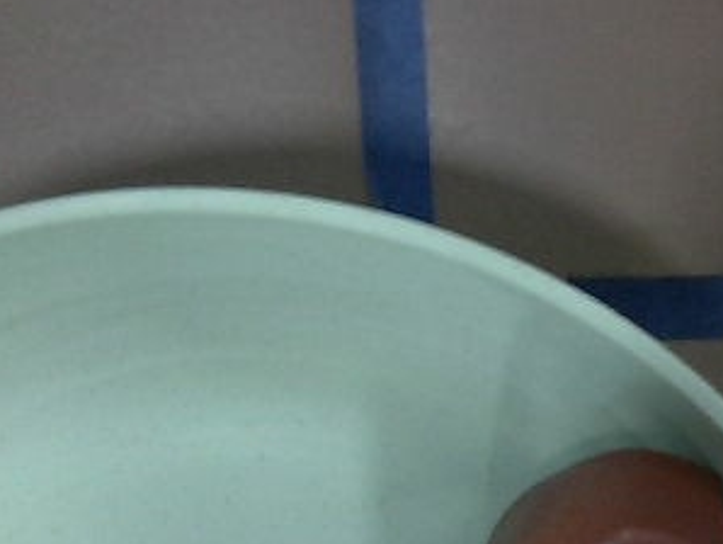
- How far into the scene is the spot at (287, 372), counting from the camera? (Unit: meters) Roughly is fine. Leave out the unit.
= 0.17
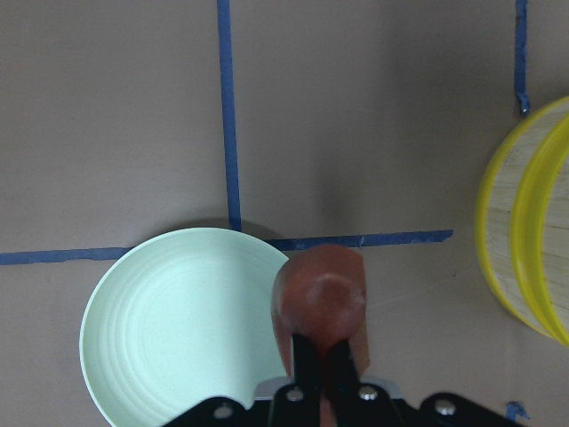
- How far into the scene is the pale green plate at (168, 321), counting from the camera? (Unit: meters) Roughly is fine. Leave out the unit.
= 0.35
